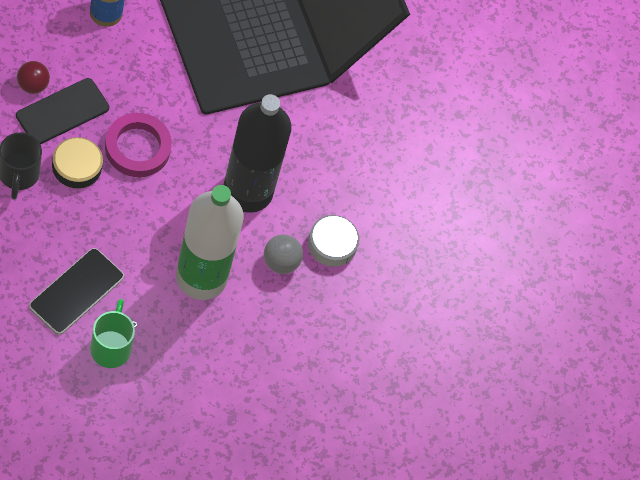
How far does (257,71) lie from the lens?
14.646 feet

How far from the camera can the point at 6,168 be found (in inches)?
167.56

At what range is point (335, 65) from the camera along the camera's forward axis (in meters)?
4.465

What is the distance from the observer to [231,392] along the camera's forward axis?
4205 mm

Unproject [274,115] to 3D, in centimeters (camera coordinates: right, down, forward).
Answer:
(-7.4, -20.1, 410.9)

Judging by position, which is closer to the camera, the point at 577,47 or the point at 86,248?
the point at 86,248

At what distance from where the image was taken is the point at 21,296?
4.226m

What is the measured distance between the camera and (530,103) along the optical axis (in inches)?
178.32

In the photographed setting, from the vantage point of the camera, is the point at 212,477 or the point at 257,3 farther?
the point at 257,3

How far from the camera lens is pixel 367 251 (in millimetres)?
4355

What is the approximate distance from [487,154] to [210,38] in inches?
20.82

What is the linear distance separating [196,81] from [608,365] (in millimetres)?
867

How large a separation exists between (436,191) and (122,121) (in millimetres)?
558

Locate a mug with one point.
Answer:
(20, 162)

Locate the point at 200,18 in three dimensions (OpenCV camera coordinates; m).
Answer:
(-0.211, -0.392, 4.495)

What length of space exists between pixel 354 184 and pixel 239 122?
0.328 meters

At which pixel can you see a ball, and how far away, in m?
(33, 77), 4.349 m

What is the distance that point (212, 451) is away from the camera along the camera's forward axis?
4155 millimetres
